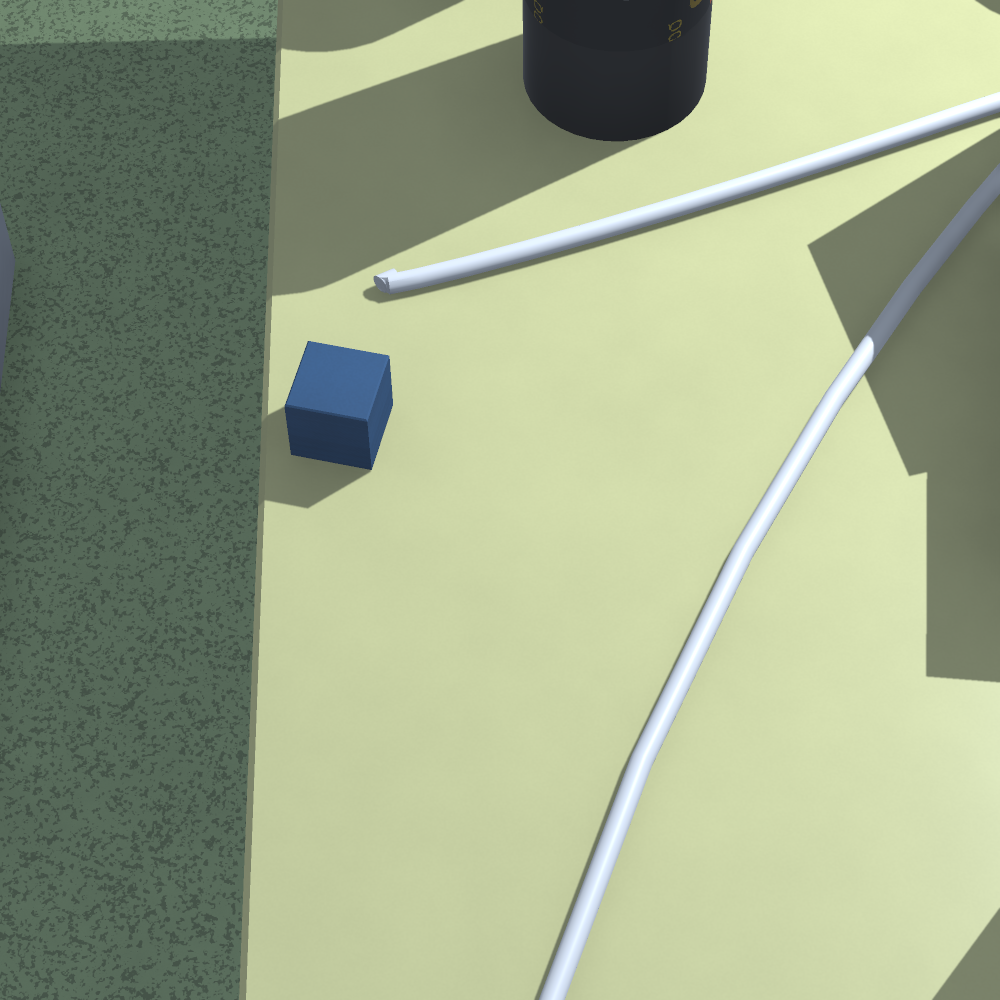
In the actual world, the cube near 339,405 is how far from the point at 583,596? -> Best guess: 8.8cm.
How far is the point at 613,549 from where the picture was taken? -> Maybe 70.7cm.
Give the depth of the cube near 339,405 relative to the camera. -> I'd estimate 70.7cm.
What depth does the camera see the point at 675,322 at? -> Close to 75.4cm.
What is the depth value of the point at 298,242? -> 77.4cm or so.
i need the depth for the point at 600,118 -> About 78.9cm.
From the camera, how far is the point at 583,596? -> 69.8cm from the camera.
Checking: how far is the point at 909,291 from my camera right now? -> 75.2cm from the camera.
